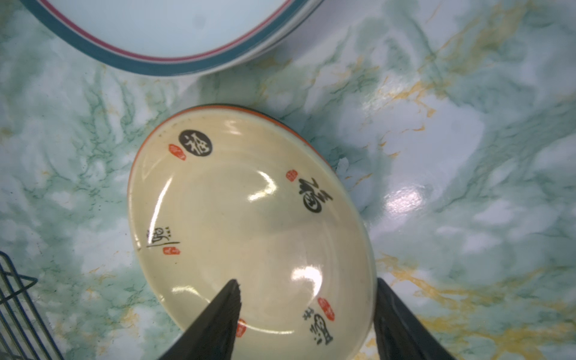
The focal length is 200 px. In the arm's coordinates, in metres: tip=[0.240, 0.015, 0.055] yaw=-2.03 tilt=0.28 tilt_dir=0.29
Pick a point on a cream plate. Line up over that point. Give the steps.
Cream plate: at (241, 206)
Spot straight below the gripper: (309, 254)
Error right in the picture ≈ -0.046 m
Error up in the picture ≈ 0.022 m
Picture right, in the arm's axes = (cos(yaw), sin(yaw)) = (cos(-2.03), sin(-2.03)) = (-0.443, -0.896)
Picture up, in the arm's axes = (-sin(yaw), cos(yaw)) = (0.896, -0.443)
Move = error right × picture right + error up × picture up = -0.046 × (-0.443, -0.896) + 0.022 × (0.896, -0.443) = (0.040, 0.031) m
New position = tip + move = (0.240, 0.015) + (0.040, 0.031) = (0.280, 0.046) m
Length of the move = √(0.040² + 0.031²) = 0.051 m
Lined up to begin with (within 0.02 m)? 0.051 ≥ 0.02, so no
